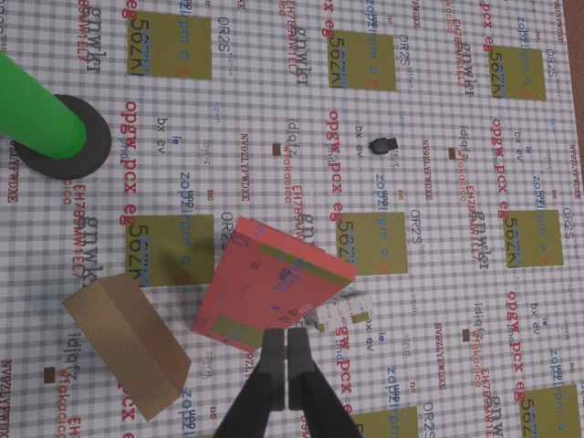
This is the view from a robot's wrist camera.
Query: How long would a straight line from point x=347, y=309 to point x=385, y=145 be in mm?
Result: Approx. 213 millimetres.
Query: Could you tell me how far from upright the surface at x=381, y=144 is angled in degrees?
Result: Approx. 88 deg.
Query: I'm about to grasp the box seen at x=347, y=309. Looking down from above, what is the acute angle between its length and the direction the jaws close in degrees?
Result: Approx. 11 deg.
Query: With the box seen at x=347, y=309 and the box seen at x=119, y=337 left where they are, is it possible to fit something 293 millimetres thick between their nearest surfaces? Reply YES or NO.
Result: NO.
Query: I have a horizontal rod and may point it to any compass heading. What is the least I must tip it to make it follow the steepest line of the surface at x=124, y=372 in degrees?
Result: Approx. 0 deg.
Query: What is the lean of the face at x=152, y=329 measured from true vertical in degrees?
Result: Approx. 0 deg.
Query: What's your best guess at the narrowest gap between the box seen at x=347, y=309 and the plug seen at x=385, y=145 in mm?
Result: Approx. 176 millimetres.
